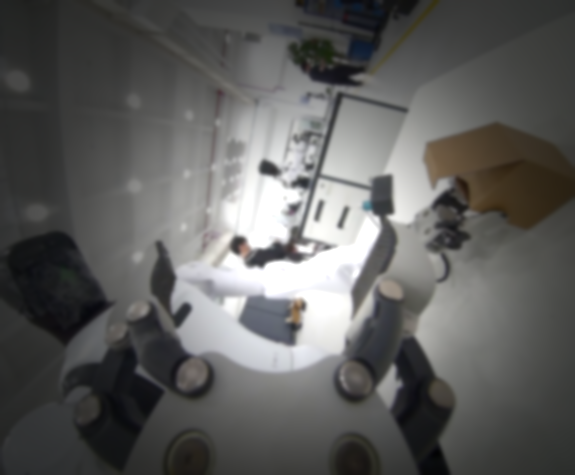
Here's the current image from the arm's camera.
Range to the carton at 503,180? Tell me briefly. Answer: 0.7 feet, roughly.
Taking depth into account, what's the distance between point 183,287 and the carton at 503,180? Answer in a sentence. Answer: The distance is about 2.0 feet.
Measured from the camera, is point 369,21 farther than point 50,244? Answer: yes
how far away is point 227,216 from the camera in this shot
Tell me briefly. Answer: 22.6 feet from the camera.
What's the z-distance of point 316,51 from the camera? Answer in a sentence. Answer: Its depth is about 15.6 feet.
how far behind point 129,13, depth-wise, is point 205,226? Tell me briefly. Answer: 12.9 feet farther.
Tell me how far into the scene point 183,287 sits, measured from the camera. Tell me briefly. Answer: Maybe 1.7 feet.
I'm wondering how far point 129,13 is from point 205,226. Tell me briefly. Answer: Straight line: 16.5 feet.
